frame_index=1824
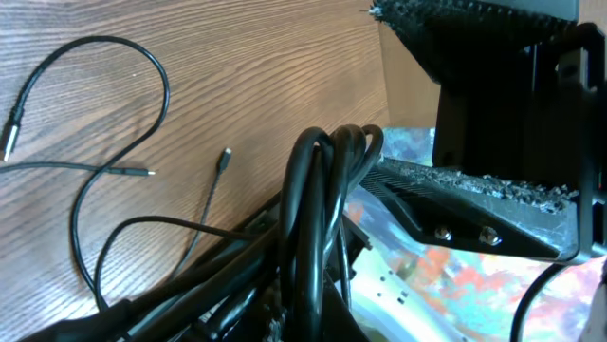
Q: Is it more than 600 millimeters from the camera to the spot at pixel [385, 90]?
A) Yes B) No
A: A) Yes
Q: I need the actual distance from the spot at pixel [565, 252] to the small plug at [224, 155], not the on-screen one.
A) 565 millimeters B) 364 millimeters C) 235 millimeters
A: B) 364 millimeters
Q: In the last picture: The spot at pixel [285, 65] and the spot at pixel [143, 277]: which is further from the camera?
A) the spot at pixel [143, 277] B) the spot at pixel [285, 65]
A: B) the spot at pixel [285, 65]
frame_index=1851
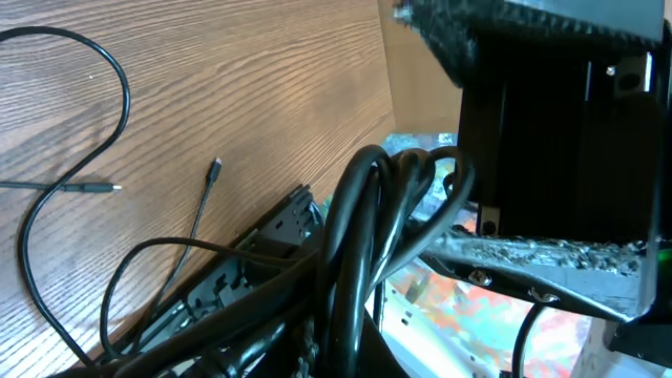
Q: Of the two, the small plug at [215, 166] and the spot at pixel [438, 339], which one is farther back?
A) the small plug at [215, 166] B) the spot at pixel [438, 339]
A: A) the small plug at [215, 166]
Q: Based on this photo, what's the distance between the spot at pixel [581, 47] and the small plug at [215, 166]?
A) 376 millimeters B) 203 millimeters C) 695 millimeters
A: A) 376 millimeters
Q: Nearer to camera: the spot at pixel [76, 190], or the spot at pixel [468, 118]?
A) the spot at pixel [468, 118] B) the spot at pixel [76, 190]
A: A) the spot at pixel [468, 118]
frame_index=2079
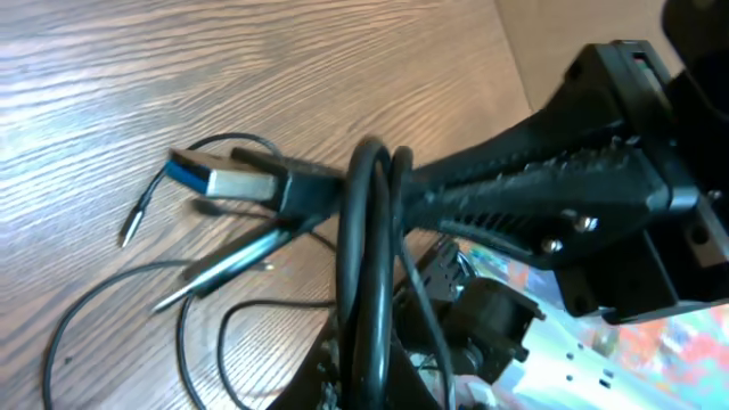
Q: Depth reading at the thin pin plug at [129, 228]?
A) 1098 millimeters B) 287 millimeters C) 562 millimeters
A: B) 287 millimeters
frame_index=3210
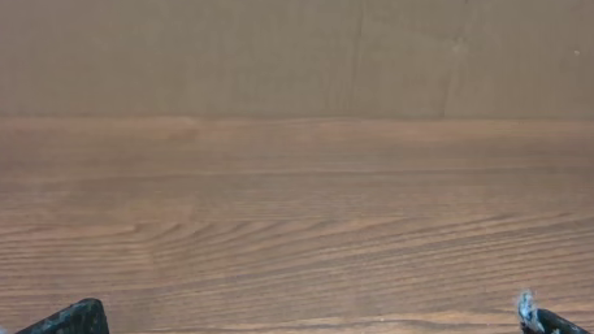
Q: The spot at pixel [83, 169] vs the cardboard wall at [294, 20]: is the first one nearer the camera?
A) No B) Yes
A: B) Yes
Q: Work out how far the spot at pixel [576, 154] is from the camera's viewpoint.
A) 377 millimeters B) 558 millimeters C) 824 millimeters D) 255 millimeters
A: B) 558 millimeters
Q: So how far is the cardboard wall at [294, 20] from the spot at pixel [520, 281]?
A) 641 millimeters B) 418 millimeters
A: B) 418 millimeters
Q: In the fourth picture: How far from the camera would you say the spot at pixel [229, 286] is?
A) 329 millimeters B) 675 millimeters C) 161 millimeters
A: A) 329 millimeters
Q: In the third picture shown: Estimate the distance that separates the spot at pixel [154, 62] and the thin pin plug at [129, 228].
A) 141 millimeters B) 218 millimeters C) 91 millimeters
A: A) 141 millimeters
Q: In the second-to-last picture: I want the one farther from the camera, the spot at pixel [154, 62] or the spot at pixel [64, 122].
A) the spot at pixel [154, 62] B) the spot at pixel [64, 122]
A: A) the spot at pixel [154, 62]
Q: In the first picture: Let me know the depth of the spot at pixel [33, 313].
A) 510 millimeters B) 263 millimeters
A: B) 263 millimeters
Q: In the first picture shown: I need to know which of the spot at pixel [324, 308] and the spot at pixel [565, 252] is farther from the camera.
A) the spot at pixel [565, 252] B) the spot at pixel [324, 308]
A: A) the spot at pixel [565, 252]
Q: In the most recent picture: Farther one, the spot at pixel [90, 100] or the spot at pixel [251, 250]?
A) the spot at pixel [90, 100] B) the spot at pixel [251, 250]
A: A) the spot at pixel [90, 100]
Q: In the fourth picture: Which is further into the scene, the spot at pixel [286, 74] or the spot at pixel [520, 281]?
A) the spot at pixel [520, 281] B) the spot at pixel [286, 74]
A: B) the spot at pixel [286, 74]
